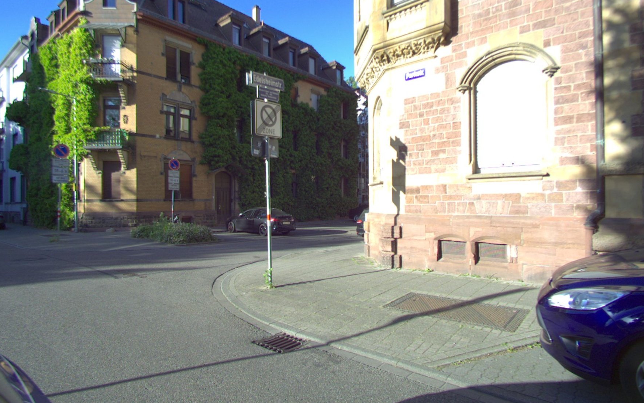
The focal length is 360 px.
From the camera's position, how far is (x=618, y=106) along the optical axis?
542cm

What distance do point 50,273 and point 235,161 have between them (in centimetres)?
1650

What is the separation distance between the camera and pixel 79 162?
19463 millimetres

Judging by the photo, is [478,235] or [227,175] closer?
[478,235]

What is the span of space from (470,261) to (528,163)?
6.47ft

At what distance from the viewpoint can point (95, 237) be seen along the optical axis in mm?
17435

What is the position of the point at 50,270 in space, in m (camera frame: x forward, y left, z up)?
(8.40, 6.39, -1.58)

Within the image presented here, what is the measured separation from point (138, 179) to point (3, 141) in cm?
2403

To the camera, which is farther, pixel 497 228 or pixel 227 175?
pixel 227 175

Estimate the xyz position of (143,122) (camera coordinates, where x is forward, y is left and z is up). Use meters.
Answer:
(19.71, 9.84, 4.23)

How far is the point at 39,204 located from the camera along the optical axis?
76.5 ft

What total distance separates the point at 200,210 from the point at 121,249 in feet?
28.7

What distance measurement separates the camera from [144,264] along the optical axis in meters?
9.69

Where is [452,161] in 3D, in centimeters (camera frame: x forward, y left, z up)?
(714, -253, 76)

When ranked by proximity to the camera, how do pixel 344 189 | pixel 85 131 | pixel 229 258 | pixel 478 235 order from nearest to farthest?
pixel 478 235
pixel 229 258
pixel 85 131
pixel 344 189

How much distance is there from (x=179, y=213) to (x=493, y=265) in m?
18.5

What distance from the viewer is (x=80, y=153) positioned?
1889 cm

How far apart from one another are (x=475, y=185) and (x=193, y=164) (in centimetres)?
1861

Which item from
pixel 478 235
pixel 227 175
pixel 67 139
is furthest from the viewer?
pixel 227 175

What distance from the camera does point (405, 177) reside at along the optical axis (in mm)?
7735

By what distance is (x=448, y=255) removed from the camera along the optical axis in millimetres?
7258

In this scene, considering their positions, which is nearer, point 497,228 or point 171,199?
point 497,228

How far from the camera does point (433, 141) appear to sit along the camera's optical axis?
7.38 meters
